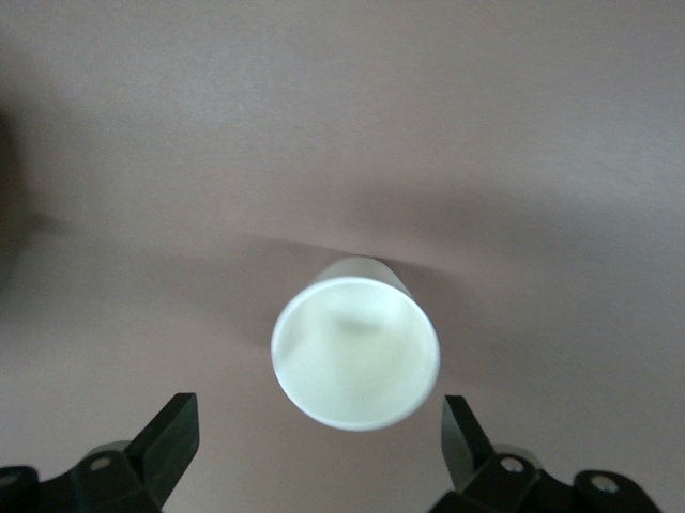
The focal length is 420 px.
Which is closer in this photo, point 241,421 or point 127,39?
point 127,39

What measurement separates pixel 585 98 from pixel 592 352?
0.522 feet

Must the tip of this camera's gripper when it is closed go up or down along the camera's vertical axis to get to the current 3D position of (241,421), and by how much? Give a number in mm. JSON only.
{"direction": "down", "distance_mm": 54}

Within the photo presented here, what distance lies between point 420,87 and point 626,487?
0.684 ft

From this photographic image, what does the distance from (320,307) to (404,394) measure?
84 mm

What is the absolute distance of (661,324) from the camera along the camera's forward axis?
0.264m

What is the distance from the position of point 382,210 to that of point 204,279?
0.125 meters

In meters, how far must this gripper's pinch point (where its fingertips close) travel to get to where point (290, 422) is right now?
0.147

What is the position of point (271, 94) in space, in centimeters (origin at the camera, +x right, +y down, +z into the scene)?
(-4.4, -9.7, 24.1)

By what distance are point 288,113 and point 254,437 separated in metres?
0.226

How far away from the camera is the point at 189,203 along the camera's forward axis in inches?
10.26

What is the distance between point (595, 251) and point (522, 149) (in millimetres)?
79

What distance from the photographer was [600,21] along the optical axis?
223 mm

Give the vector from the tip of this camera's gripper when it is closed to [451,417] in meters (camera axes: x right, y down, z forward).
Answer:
(0.045, -0.011, -0.028)

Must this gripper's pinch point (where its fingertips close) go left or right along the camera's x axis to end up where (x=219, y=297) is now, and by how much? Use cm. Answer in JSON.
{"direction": "left", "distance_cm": 7.3}

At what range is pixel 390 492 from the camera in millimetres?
308

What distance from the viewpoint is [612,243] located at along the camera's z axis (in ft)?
0.828

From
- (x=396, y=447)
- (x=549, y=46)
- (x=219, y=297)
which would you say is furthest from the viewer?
(x=396, y=447)

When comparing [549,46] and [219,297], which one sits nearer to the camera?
[549,46]

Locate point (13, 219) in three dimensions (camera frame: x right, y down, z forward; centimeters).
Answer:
(-21.8, -2.7, 27.0)

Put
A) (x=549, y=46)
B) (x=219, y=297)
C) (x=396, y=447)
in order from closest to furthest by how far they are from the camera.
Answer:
(x=549, y=46) → (x=219, y=297) → (x=396, y=447)

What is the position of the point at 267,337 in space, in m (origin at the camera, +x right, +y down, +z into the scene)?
(-0.053, 0.052, 0.281)

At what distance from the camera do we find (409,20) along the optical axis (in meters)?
0.228

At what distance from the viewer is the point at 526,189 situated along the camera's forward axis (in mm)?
247

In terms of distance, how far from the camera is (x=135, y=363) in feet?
0.958

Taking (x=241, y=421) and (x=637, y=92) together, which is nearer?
(x=637, y=92)

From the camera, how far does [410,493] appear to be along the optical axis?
307 mm
